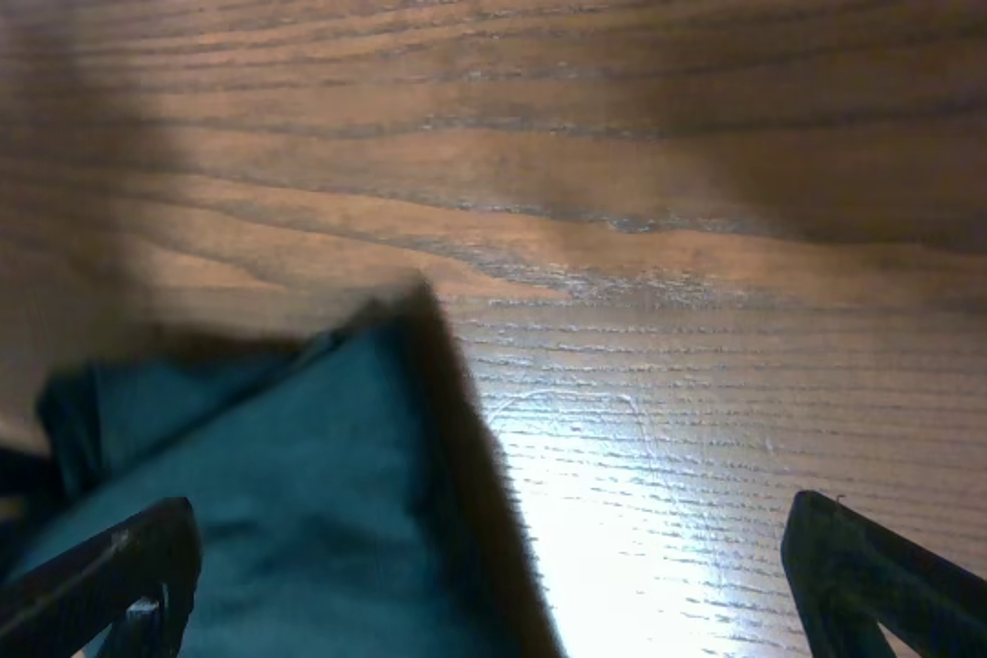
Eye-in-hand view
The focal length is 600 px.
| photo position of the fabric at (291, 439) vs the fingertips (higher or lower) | higher |
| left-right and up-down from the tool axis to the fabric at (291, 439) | left by 2.6in; down by 1.9in |
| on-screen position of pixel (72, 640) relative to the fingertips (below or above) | below |
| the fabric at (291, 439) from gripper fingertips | 5.0in |
